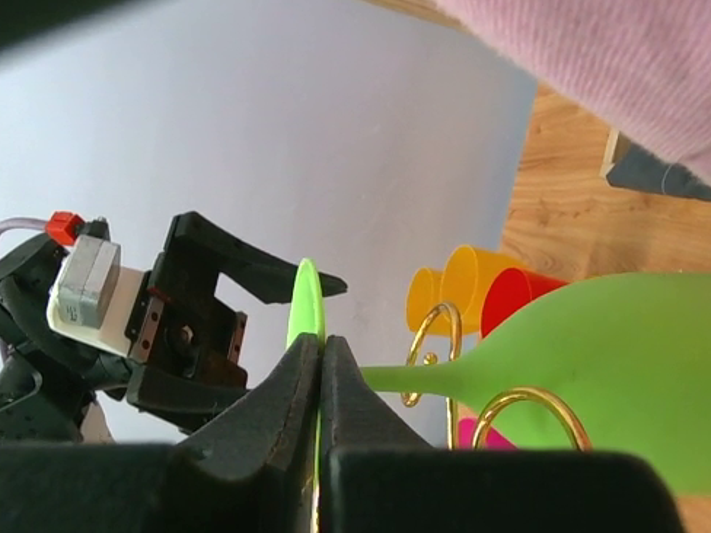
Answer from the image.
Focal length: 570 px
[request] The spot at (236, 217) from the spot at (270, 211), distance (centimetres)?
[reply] Roughly 5.1 cm.
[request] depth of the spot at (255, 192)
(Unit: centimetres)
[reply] Roughly 85.4 cm.
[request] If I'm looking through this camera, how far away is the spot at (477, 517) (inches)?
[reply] Roughly 1.2 in.
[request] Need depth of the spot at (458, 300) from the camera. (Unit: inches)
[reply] Roughly 24.7 in.
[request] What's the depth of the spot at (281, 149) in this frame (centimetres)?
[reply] Roughly 85.3 cm.
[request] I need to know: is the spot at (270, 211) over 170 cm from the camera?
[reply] No.
